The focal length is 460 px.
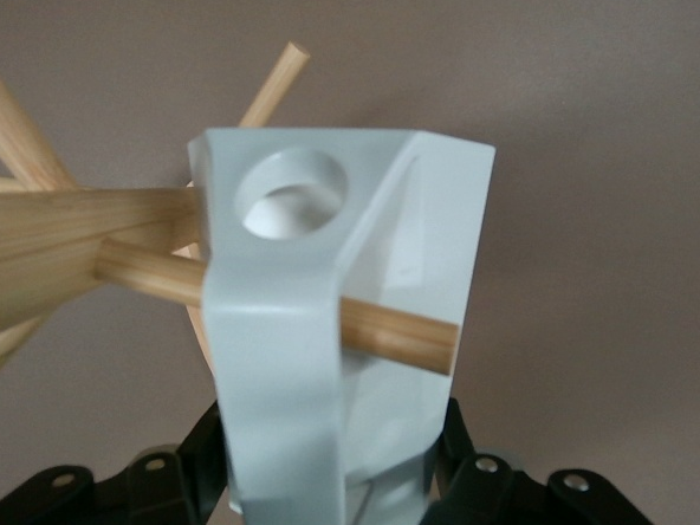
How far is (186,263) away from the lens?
96 millimetres

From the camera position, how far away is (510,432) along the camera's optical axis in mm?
396

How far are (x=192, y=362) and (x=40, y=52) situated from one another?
0.249 metres

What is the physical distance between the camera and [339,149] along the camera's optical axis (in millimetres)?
120

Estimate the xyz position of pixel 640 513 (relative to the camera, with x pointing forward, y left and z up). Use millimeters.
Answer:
(92, -60, -52)

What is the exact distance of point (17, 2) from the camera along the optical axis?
1.048 feet

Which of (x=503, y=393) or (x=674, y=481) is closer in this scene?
(x=503, y=393)

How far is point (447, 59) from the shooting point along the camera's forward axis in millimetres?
343

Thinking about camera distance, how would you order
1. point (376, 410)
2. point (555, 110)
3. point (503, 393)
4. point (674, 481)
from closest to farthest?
point (376, 410) < point (555, 110) < point (503, 393) < point (674, 481)

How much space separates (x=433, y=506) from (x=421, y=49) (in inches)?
12.93

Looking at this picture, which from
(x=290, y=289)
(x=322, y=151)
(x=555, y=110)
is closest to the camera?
(x=290, y=289)

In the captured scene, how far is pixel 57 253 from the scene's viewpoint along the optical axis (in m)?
0.086

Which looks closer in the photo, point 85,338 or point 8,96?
point 8,96

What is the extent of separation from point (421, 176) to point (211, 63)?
0.888 feet

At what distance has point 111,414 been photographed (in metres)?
0.373

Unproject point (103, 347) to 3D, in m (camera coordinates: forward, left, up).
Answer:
(0.363, 0.193, -0.066)

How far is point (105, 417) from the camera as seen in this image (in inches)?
14.67

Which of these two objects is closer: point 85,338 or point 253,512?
point 253,512

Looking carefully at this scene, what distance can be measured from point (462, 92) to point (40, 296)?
32.9 cm

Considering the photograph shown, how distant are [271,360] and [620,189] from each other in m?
0.365

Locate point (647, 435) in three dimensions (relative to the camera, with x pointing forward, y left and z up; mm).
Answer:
(405, -270, -157)

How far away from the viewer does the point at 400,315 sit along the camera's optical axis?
0.273ft

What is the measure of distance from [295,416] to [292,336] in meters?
0.025
